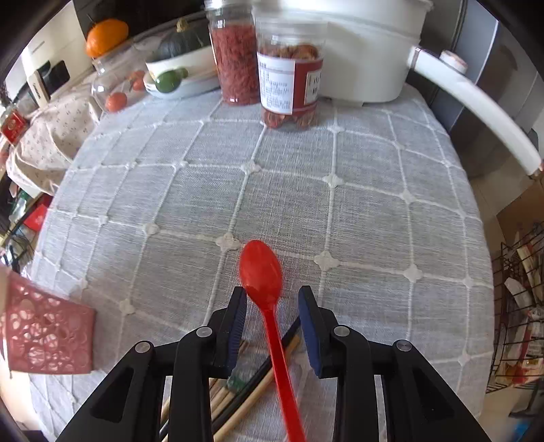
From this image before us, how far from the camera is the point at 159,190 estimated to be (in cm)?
17.2

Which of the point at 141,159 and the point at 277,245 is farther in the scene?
the point at 141,159

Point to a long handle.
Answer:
(476, 95)

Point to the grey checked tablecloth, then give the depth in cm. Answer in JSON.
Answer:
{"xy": [306, 190], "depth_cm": 16.4}

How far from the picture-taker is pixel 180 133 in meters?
0.201

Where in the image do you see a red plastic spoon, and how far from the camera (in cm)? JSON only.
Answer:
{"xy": [264, 282], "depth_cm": 11.5}

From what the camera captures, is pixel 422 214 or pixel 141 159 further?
pixel 141 159

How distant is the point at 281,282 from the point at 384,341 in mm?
86

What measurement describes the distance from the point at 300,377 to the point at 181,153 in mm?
221

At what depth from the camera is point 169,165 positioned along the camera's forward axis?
18.2 centimetres

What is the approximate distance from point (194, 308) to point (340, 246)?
113 millimetres

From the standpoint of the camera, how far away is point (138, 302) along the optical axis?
0.135 meters

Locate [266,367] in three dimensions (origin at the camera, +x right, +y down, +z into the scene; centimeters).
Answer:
(-0.4, 8.1, 11.6)

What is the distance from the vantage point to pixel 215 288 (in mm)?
139

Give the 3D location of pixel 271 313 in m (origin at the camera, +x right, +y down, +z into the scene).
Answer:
(-0.001, 0.043, 0.115)

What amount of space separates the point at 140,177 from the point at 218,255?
0.128m

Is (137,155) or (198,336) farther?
(137,155)

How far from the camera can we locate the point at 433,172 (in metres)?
0.167

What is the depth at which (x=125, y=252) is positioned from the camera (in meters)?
0.150

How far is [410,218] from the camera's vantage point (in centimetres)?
15.1
